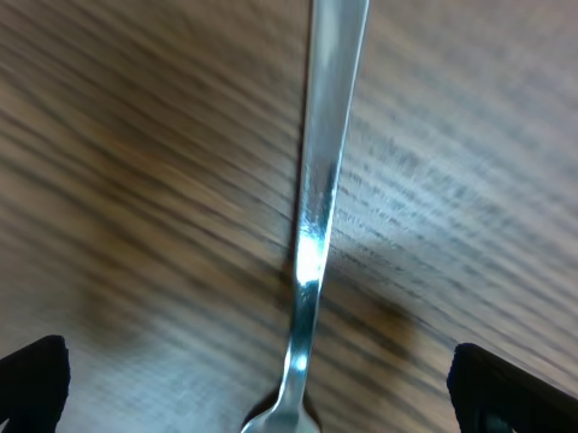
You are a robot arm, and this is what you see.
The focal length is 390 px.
depth from camera for the spot at pixel (325,350)
Report lengths in mm.
112
Measure the straight-line distance from the spot at pixel (214,375) to the spot at pixel (341,313). Report lengths in mm.
40
Is the spot at pixel (187,283) more distant from the camera than 200 millimetres? Yes or no?
no
Depth reading at the spot at pixel (277,325) in mm?
110
Tell me the distance from the viewpoint to the spot at pixel (341,313). Report lengths in mm.
111
